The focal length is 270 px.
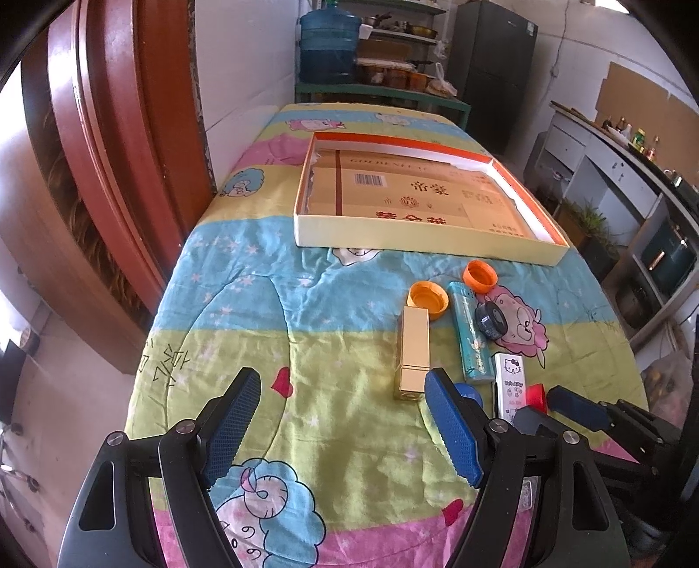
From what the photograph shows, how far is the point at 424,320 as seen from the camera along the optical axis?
172 mm

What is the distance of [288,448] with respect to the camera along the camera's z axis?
13.2 centimetres

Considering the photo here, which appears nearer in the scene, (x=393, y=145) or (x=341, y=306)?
(x=341, y=306)

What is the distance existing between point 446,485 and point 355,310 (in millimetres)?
132

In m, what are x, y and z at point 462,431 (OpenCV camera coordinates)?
(0.038, 0.043, 0.074)

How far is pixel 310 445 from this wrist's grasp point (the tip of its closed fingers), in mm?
50

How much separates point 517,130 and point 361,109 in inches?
83.95

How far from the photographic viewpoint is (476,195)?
0.31 meters

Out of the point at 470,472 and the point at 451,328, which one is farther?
the point at 451,328

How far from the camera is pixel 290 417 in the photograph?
14.3 centimetres

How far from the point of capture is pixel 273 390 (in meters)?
0.15

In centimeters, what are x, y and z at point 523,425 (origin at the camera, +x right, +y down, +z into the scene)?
(11.0, 7.8, 12.7)

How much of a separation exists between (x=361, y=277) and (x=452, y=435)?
0.479ft

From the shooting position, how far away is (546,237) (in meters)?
0.26

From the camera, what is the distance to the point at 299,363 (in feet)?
0.54

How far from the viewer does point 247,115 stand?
0.36 metres

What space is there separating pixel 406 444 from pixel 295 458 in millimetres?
64

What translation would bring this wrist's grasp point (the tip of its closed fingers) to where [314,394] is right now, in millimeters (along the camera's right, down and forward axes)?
(-18, 22, 23)

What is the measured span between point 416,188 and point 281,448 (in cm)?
30.3

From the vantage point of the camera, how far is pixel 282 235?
0.23 m

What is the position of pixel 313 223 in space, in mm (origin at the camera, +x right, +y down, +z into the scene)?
(-25, -60, 209)

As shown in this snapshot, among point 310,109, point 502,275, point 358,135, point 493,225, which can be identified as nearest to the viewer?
point 502,275

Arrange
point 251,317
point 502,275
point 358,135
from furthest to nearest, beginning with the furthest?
1. point 358,135
2. point 502,275
3. point 251,317

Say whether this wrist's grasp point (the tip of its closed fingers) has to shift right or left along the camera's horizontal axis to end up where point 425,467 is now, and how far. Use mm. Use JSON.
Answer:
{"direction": "right", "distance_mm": 47}

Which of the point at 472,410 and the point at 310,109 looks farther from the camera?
the point at 310,109

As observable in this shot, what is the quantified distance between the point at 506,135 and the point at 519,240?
2.44 meters

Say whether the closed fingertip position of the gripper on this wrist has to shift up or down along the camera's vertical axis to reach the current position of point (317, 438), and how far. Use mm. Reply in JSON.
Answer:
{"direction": "down", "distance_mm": 43}
